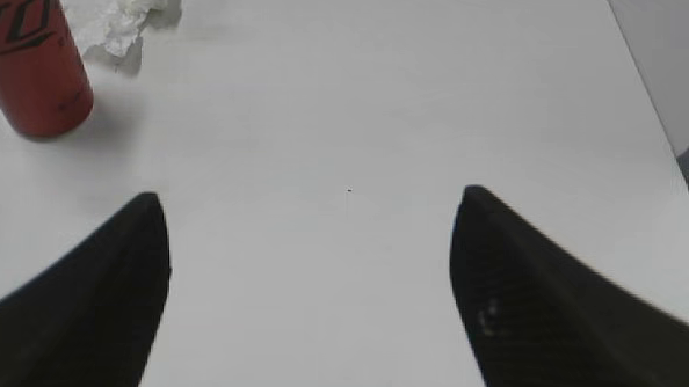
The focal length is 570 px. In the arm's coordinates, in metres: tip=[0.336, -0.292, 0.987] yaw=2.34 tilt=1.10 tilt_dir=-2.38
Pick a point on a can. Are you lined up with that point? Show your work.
Can: at (17, 22)
Where the gripper would land if lowered vertically: below the picture
Gap right in the picture: about -0.147 m
Gap up in the picture: about 0.170 m
Picture right, in the arm's axes = (cos(yaw), sin(yaw)) = (cos(2.34), sin(2.34)) = (-0.696, 0.718)
Picture up, in the arm's axes = (-sin(yaw), cos(yaw)) = (-0.718, -0.696)
Move = gap right * picture right + gap up * picture up = -0.147 * (-0.696, 0.718) + 0.170 * (-0.718, -0.696) = (-0.020, -0.224) m
Goal = tip + move = (0.336, -0.292) + (-0.020, -0.224) = (0.316, -0.516) m
Length of the move = sqrt((-0.020)^2 + (-0.224)^2) = 0.225 m
Lined up (within 0.02 m)? 0.225 >= 0.02, so no
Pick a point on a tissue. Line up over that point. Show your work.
Tissue: at (127, 12)
Where the gripper would land if lowered vertically: below the picture
Gap right in the picture: about -0.131 m
Gap up in the picture: about 0.277 m
Picture right, in the arm's axes = (cos(yaw), sin(yaw)) = (cos(2.34), sin(2.34)) = (-0.696, 0.718)
Picture up, in the arm's axes = (-sin(yaw), cos(yaw)) = (-0.718, -0.696)
Move = gap right * picture right + gap up * picture up = -0.131 * (-0.696, 0.718) + 0.277 * (-0.718, -0.696) = (-0.108, -0.287) m
Goal = tip + move = (0.336, -0.292) + (-0.108, -0.287) = (0.228, -0.579) m
Length of the move = sqrt((-0.108)^2 + (-0.287)^2) = 0.307 m
Lined up before the move (within 0.02 m)? 0.307 >= 0.02, so no
